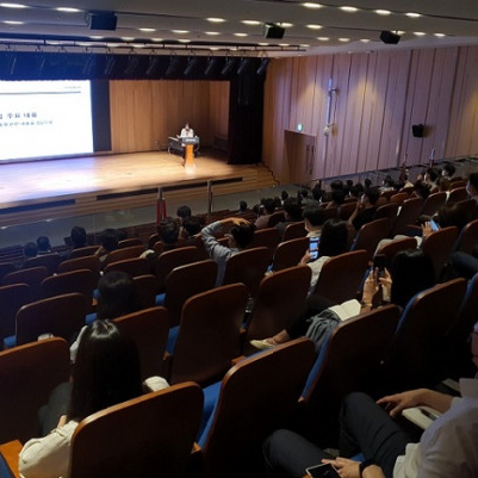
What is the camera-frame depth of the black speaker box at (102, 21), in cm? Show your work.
Edge pixels: (87, 20), (117, 20)
Real span across the line of sight ≈ 35.8 cm
Span in pixels = 117 - 87 = 30 px
Focal length ≈ 540 px
Distance = focal length · real span / span in pixels = 540 · 35.8 / 30 = 644.4 cm
